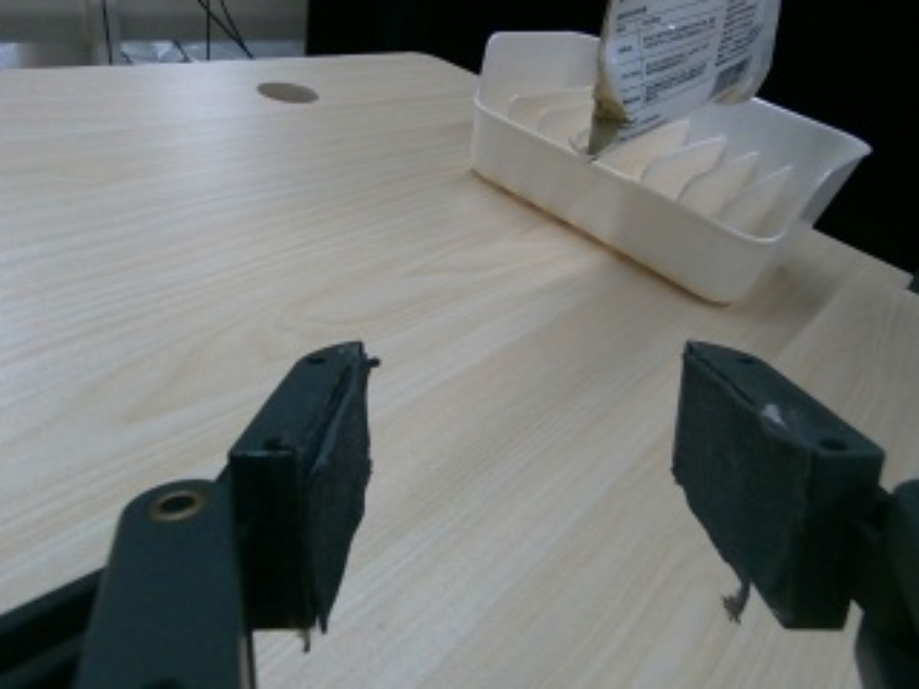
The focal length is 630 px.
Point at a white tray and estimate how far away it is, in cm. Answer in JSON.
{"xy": [659, 205], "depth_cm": 36.0}
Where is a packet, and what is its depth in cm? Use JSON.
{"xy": [687, 50], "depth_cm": 31.0}
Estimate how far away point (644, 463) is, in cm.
25.7
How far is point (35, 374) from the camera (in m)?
0.225
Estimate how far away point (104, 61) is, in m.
1.362
